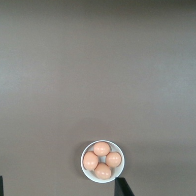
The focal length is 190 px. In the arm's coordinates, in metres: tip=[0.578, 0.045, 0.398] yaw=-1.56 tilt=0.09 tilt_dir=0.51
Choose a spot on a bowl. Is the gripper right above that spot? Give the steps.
Bowl: pixel (82, 163)
Spot straight below the gripper: (74, 127)
Offset right in the picture ≈ 0.024 m
Offset up in the picture ≈ -0.097 m
Picture right, in the arm's axes = (cos(yaw), sin(yaw)) = (cos(-1.56), sin(-1.56)) = (0.011, -1.000)
Picture up, in the arm's axes = (-sin(yaw), cos(yaw)) = (1.000, 0.011)
Move = offset right · picture right + offset up · picture up = 0.024 · (0.011, -1.000) + (-0.097) · (1.000, 0.011) = (-0.097, -0.025) m
Goal = tip + move = (0.578, 0.045) + (-0.097, -0.025) = (0.481, 0.020) m
Distance to move = √((-0.097)² + (-0.025)²) = 0.100 m
Lined up (within 0.02 m)? 0.100 ≥ 0.02, so no
